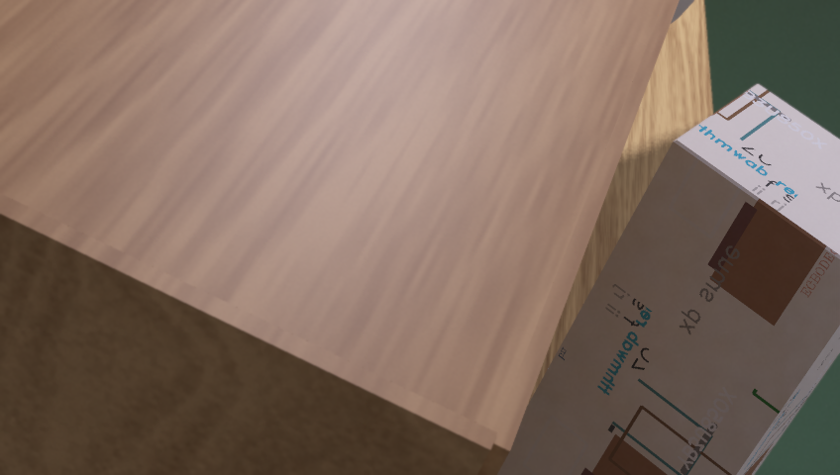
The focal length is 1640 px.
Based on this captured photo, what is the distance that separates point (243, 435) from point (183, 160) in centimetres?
5.9

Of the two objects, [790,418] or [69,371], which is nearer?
[69,371]

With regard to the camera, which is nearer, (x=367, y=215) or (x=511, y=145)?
(x=367, y=215)

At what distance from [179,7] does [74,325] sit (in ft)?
0.312

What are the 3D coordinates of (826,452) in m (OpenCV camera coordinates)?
(0.487, 0.258, 1.961)

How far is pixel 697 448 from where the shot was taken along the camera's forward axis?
22.15 inches

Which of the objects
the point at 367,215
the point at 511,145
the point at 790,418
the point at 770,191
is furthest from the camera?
the point at 790,418

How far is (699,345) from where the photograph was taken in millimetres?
547

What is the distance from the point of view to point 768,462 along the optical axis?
191.1 centimetres

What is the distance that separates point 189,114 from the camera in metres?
0.350

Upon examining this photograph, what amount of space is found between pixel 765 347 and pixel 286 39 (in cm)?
22.2

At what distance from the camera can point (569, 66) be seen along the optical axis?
1.377 feet

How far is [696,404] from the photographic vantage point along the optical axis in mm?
556

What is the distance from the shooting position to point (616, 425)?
1.901 feet

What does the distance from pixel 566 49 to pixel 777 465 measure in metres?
1.566

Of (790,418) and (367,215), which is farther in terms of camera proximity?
(790,418)

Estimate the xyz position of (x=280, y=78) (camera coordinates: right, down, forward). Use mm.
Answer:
(-32, -36, 372)

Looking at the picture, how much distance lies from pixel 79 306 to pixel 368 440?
61 mm

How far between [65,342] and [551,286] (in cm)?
10.2

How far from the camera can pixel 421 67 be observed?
1.298ft

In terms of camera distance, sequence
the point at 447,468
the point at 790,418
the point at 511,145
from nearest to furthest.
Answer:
the point at 447,468 → the point at 511,145 → the point at 790,418

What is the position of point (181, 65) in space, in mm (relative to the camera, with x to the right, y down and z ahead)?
(-53, -38, 363)

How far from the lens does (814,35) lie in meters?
2.802
